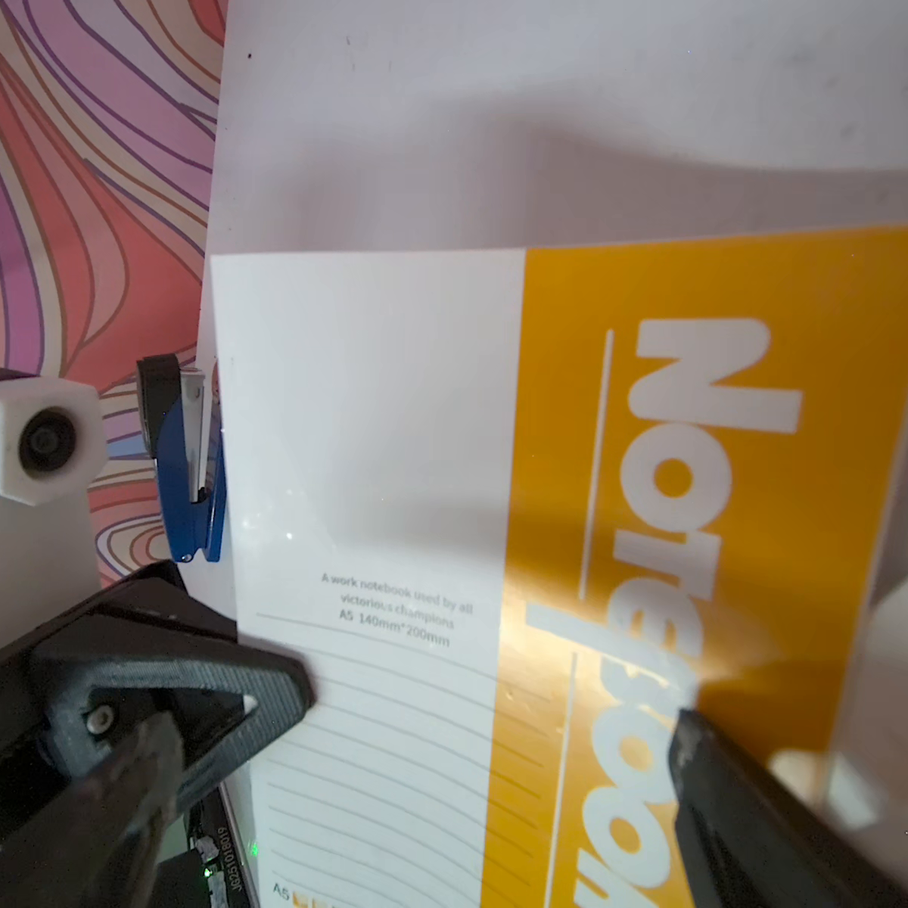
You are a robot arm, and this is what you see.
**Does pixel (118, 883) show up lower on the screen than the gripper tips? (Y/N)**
Y.

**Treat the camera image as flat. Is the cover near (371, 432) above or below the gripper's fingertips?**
Above.

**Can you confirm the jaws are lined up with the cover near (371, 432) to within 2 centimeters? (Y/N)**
N.

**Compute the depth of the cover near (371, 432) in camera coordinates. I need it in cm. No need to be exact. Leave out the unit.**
12

